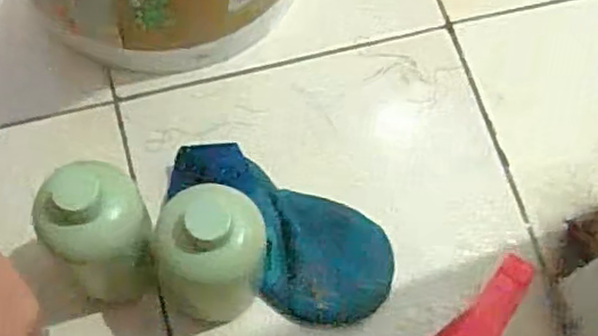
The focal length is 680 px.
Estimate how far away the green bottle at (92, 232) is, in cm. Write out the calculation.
Opposite edges: (96, 160), (97, 302)
Physical size ≈ 9.9 cm
Size in the image = √((97 - 96)² + (302 - 160)²) = 142 px
Depth = focal length × physical size / size in the image = 680 × 9.9 / 142 = 47.4 cm
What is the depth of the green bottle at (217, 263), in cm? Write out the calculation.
Opposite edges: (209, 183), (210, 325)
Physical size ≈ 9.9 cm
Size in the image = √((210 - 209)² + (325 - 183)²) = 142 px
Depth = focal length × physical size / size in the image = 680 × 9.9 / 142 = 47.4 cm
